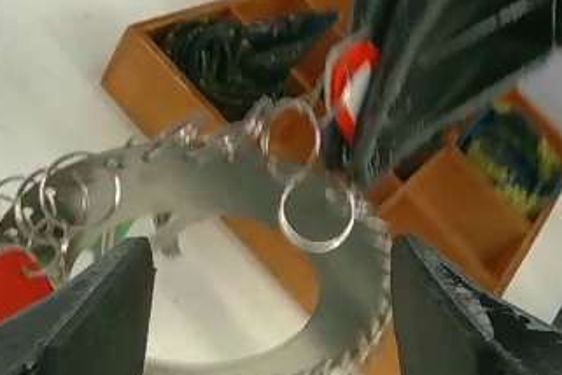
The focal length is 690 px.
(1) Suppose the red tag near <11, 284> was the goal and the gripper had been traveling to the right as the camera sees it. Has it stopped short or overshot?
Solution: overshot
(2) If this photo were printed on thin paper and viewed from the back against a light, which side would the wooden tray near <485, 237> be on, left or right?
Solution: left
